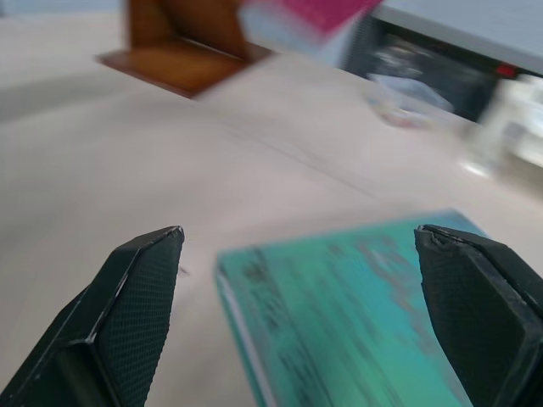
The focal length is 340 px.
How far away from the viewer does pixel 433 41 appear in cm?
85.1

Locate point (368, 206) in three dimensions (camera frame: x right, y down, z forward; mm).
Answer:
(104, 4, 342)

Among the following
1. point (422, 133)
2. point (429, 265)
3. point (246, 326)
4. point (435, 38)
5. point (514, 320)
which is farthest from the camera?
point (435, 38)

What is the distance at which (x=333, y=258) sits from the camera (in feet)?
0.806

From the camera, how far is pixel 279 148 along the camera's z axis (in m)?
0.395

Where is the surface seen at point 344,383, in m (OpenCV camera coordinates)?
(0.041, 0.096, 0.176)

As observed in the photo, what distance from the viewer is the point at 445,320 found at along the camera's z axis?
0.269 feet

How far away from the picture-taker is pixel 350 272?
23.6cm

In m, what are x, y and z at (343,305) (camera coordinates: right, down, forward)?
(0.049, 0.066, 0.214)

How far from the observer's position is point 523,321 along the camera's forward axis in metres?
0.058

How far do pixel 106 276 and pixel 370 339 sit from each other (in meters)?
0.172

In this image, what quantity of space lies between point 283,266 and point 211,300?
54 mm

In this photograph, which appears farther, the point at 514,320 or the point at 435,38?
the point at 435,38

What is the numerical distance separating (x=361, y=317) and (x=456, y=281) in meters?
0.142

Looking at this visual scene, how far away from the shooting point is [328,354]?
0.616 feet

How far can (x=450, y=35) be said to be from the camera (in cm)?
80.8

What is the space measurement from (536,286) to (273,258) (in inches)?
7.25

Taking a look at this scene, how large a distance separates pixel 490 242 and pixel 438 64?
978 mm

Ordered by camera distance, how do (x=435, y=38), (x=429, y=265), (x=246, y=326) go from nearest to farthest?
(x=429, y=265) → (x=246, y=326) → (x=435, y=38)

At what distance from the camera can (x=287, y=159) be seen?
0.381 m

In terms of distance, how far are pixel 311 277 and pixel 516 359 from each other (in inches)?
6.78

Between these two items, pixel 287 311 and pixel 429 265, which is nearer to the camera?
pixel 429 265

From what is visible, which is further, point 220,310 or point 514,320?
point 220,310
